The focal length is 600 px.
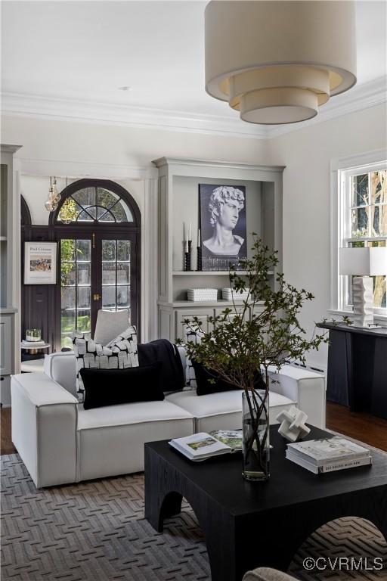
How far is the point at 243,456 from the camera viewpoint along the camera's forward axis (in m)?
2.49

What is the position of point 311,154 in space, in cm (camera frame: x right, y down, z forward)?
(121, -140, 621)

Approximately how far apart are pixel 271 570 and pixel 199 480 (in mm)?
1324

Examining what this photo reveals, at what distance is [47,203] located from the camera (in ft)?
23.5

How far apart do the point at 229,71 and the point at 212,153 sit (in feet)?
14.3

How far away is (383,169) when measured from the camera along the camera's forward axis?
5414 mm

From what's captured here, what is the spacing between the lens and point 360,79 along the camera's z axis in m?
5.25

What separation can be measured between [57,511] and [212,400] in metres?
1.24

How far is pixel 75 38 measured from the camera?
4.35 metres

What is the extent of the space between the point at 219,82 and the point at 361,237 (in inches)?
136

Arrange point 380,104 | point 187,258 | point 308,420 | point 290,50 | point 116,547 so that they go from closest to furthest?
point 290,50
point 116,547
point 308,420
point 380,104
point 187,258

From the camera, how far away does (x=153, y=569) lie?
248 centimetres

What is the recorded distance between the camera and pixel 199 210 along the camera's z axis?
21.6 feet

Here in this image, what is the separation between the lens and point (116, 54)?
468cm

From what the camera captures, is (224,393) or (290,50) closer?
(290,50)

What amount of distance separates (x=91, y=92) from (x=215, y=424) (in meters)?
3.56

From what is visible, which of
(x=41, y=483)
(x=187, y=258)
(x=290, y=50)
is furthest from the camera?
(x=187, y=258)

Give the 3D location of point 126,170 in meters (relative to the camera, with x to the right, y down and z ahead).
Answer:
(-0.70, -1.25, 6.27)

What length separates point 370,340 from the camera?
5.08 m

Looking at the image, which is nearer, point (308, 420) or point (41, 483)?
point (41, 483)

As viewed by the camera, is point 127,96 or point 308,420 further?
point 127,96

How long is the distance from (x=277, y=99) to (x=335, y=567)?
1.96m

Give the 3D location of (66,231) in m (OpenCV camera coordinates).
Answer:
(-1.75, -0.81, 8.25)
